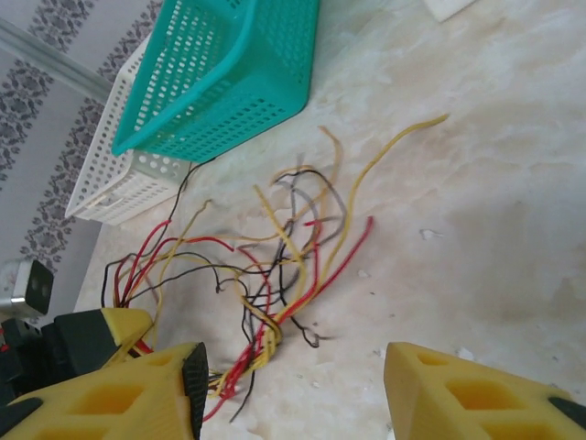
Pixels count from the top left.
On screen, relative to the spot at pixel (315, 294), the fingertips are lower.
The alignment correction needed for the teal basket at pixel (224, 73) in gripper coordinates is 53 mm to the left and 56 mm up.
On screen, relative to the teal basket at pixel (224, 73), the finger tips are lower.
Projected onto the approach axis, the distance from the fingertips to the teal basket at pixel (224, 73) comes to 232 mm.
